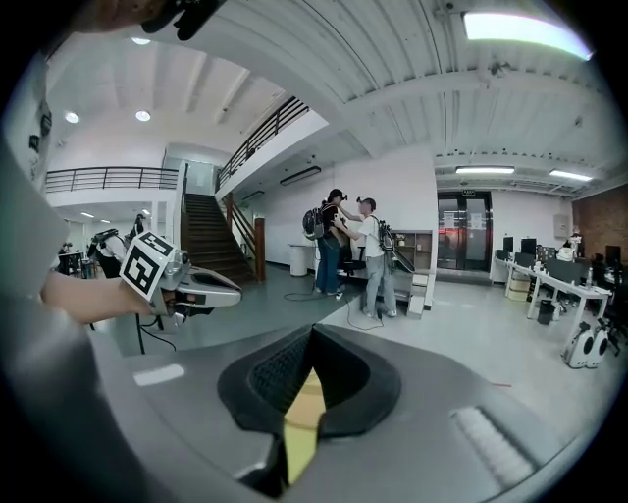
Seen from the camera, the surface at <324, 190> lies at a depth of 322 centimeters.
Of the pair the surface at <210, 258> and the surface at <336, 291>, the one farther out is the surface at <210, 258>.
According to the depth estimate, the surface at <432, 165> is 181 centimeters from the camera.
